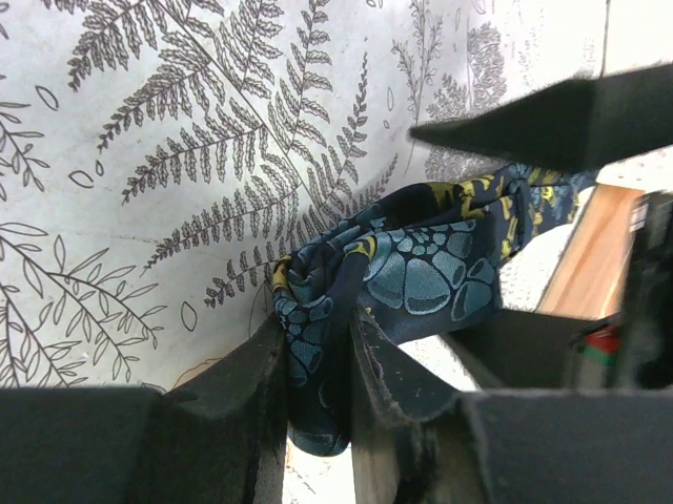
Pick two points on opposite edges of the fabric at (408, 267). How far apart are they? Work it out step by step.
Physical size ≈ 5.5 cm
Opposite edges: (358, 213), (463, 327)
Size in the image = √((463 - 358)² + (327 - 213)²) = 155 px
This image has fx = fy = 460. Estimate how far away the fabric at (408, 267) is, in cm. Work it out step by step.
Distance from the camera = focal length × physical size / size in the image = 460 × 5.5 / 155 = 16.3 cm
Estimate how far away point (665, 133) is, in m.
0.117
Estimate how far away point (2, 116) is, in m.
0.083
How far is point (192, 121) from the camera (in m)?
0.112
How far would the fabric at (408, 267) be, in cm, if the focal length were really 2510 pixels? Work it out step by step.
Distance from the camera = focal length × physical size / size in the image = 2510 × 5.5 / 155 = 89.1 cm
